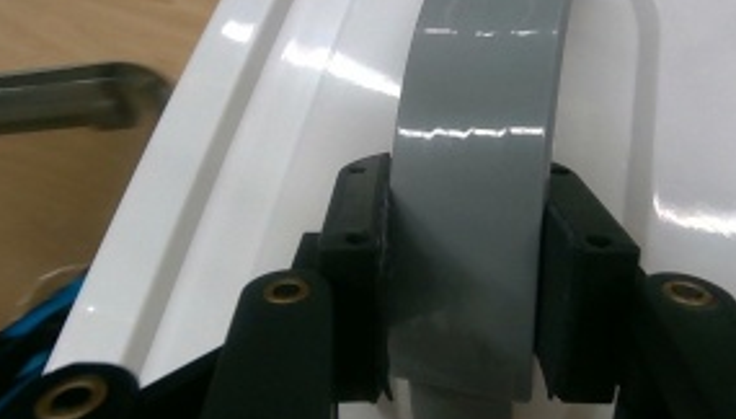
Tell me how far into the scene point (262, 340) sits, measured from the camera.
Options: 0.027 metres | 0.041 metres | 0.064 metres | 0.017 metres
0.064 metres
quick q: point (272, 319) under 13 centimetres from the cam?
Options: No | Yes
Yes
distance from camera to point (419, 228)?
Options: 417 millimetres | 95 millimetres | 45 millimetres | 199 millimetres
95 millimetres
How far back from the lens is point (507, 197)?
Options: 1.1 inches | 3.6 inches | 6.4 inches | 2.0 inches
3.6 inches
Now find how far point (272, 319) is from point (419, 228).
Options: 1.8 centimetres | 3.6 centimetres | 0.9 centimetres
3.6 centimetres
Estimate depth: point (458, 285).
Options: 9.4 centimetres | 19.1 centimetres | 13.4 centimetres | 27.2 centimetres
9.4 centimetres
